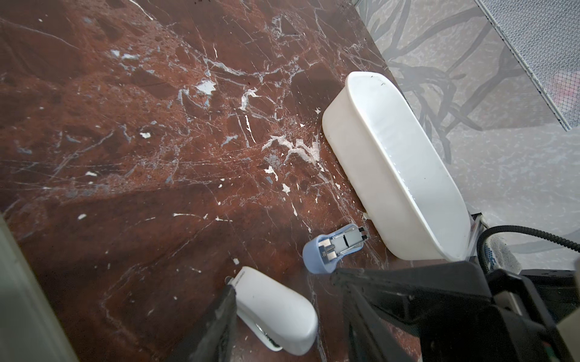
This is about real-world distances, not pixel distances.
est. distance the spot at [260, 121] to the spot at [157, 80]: 9.9 cm
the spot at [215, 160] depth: 18.0 cm
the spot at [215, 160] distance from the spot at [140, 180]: 5.6 cm
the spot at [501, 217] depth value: 52.6 cm
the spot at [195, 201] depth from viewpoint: 15.8 cm
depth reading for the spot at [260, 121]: 22.8 cm
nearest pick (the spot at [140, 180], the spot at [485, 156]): The spot at [140, 180]
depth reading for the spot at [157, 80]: 17.8 cm
